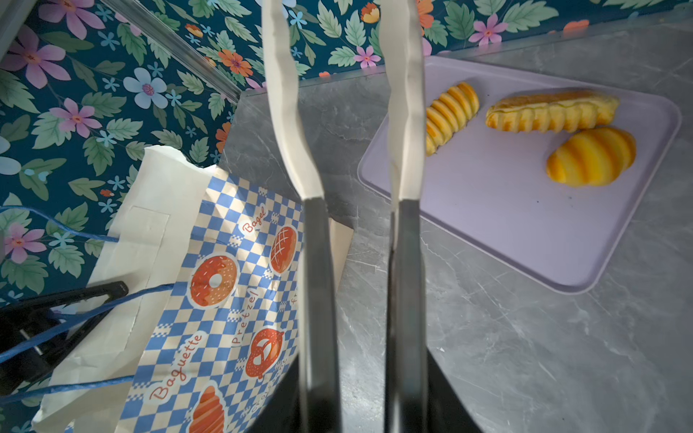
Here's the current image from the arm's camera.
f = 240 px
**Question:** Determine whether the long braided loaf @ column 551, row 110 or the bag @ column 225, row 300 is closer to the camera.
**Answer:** the bag

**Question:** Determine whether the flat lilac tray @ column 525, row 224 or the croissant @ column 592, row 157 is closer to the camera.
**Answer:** the croissant

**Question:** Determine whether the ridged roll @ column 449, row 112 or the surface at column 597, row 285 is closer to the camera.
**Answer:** the surface at column 597, row 285

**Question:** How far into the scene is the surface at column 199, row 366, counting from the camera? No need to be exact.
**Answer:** 23 cm

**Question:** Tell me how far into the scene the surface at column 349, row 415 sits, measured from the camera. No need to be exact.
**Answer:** 38 cm

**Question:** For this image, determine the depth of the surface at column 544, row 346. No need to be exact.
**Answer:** 30 cm

